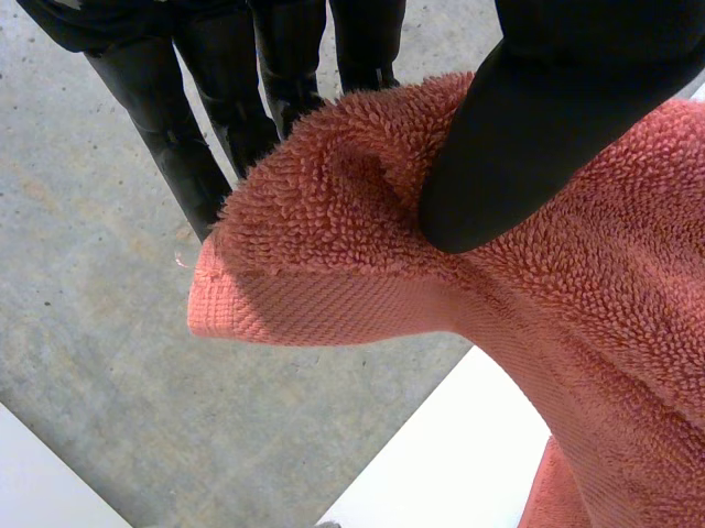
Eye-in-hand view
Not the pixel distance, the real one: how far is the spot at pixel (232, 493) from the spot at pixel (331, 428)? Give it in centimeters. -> 15.7
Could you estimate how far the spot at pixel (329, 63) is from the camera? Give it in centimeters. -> 64.4
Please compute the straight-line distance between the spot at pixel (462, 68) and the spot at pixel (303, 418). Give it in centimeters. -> 57.3
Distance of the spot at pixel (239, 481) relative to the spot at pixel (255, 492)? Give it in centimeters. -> 2.6
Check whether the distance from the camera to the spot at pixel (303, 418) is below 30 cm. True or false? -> false
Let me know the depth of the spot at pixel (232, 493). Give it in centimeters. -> 58.2
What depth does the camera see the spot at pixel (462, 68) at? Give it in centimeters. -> 66.5
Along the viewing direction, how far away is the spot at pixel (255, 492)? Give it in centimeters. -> 58.5
